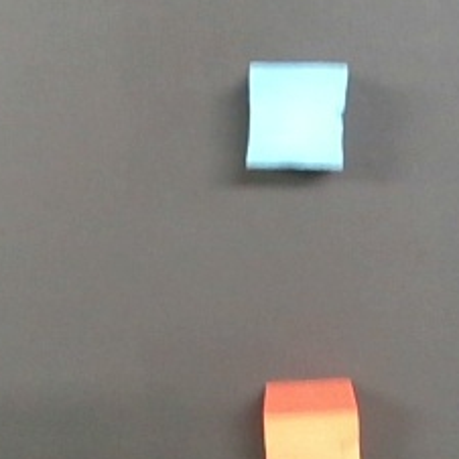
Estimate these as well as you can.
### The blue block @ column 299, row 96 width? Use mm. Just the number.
56

